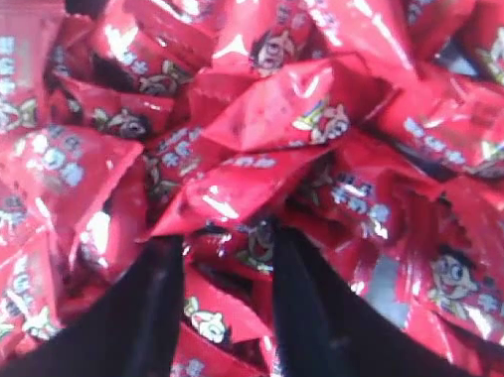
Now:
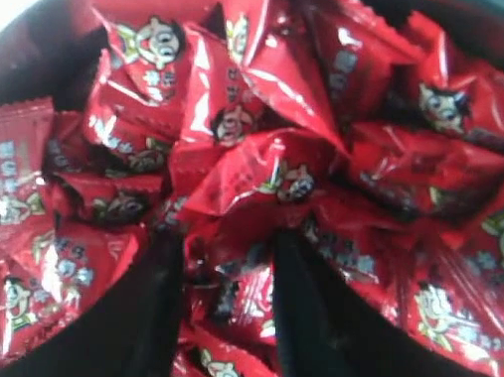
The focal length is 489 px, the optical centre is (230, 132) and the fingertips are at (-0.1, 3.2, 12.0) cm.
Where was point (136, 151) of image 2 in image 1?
[150, 74]
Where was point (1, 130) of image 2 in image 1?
[2, 22]
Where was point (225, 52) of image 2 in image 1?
out of view
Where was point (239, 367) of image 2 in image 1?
[228, 319]
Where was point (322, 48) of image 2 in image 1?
out of view
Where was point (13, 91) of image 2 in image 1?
out of view
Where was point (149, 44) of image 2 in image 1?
out of view
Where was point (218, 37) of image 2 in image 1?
out of view
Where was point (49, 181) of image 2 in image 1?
[48, 89]
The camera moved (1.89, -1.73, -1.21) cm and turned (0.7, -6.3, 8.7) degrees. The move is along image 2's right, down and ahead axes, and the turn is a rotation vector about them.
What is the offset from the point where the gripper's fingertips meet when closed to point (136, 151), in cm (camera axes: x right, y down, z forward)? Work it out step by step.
In image 1: (150, 74)
Lens distortion: small
Without the rotation = (150, 74) rotated by (-0.7, 6.3, -8.7) degrees = (197, 89)
Shift in y = 89 - 151 = -62 px
Pixels from centre = 89 - 132 = -43 px
Depth = (focal length · move down - pixels from centre · move ahead) / shift = (489 · (-1.73) - (-43) · (-1.21)) / (-62) = (-845.97 - 52.03) / (-62) = -898 / (-62) = 14.5 cm
Right of the camera = (x - centre x) · depth / focal length = (136 - 230) · 14.5 / 489 = -2.8 cm
Down from the camera = (y - centre y) · depth / focal length = (151 - 132) · 14.5 / 489 = 0.6 cm
From the fingertips = (right, down, depth) - fingertips = (-2.8, 0.6, 14.5) - (-0.1, 3.2, 12.0) = (-2.7, -2.6, 2.5) cm
Would the fingertips close on that exact spot? no
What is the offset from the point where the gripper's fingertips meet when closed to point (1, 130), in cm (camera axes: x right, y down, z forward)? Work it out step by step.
In image 1: (2, 22)
Lens distortion: small
Without the rotation = (2, 22) rotated by (-0.7, 6.3, -8.7) degrees = (52, 63)
Shift in y = 63 - 130 = -67 px
Pixels from centre = 63 - 132 = -69 px
Depth = (focal length · move down - pixels from centre · move ahead) / shift = (489 · (-1.73) - (-69) · (-1.21)) / (-67) = (-845.97 - 83.49) / (-67) = -929.46 / (-67) = 13.9 cm
Right of the camera = (x - centre x) · depth / focal length = (1 - 230) · 13.9 / 489 = -6.5 cm
Down from the camera = (y - centre y) · depth / focal length = (130 - 132) · 13.9 / 489 = -0.1 cm
From the fingertips = (right, down, depth) - fingertips = (-6.5, -0.1, 13.9) - (-0.1, 3.2, 12.0) = (-6.4, -3.3, 1.9) cm
Would the fingertips close on that exact spot? no
